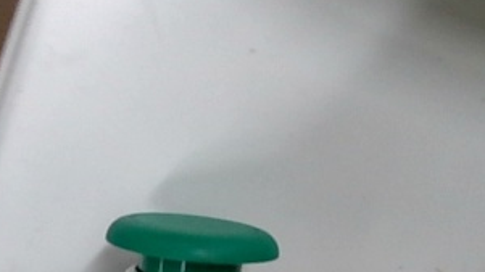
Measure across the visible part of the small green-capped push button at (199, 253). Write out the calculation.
Actual span ≈ 3.1 cm
Endpoints: (118, 247), (271, 259)
Span in pixels = √((271 − 118)² + (259 − 247)²) = 153 px
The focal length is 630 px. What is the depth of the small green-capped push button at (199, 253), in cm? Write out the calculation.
Depth = focal length × actual span / span in pixels = 630 × 3.1 / 153 = 12.8 cm
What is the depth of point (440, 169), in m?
0.168
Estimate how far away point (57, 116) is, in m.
0.147
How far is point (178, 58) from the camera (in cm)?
15.2
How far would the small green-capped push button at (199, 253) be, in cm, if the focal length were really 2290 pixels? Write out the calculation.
Depth = focal length × actual span / span in pixels = 2290 × 3.1 / 153 = 46.4 cm
